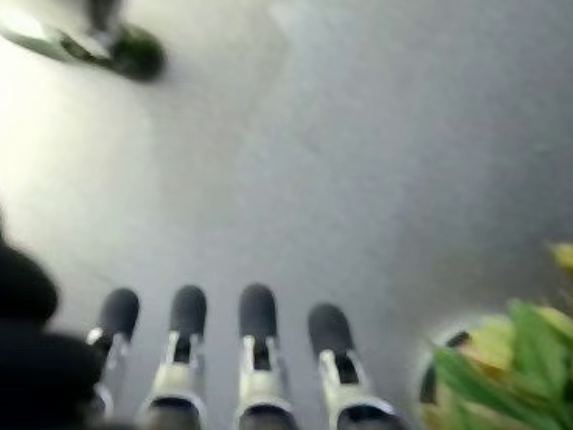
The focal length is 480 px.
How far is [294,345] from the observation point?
55.7 centimetres

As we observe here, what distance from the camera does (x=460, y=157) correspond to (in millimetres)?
580

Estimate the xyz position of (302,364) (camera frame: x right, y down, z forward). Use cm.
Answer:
(1.5, 16.8, 56.1)

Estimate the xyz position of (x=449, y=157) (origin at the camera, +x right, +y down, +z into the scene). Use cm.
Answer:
(17.2, -6.3, 57.7)

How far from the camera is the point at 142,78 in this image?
1.551 feet

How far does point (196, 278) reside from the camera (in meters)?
0.520

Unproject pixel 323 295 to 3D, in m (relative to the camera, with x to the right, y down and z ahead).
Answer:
(0.039, 0.090, 0.559)

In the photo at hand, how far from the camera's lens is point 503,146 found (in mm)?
591

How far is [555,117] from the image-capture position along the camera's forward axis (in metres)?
0.602

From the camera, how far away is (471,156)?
0.583 metres

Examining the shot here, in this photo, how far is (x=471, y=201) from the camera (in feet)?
1.924

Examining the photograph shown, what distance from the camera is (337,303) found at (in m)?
0.564
